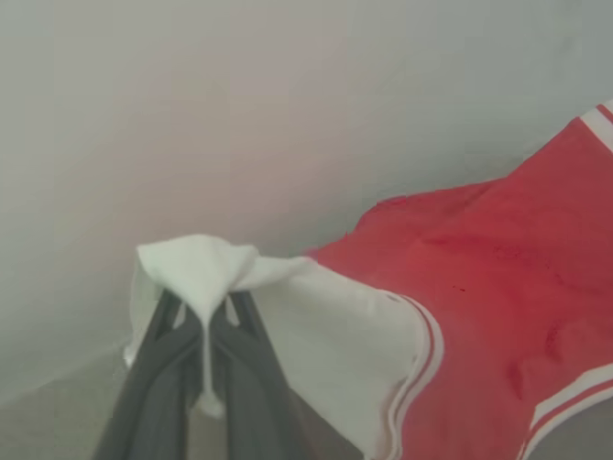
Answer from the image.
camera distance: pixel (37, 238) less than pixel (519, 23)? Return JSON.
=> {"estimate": true}
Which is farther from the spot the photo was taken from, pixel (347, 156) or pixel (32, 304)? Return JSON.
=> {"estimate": "pixel (347, 156)"}
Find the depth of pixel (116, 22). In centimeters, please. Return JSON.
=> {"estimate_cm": 34.5}
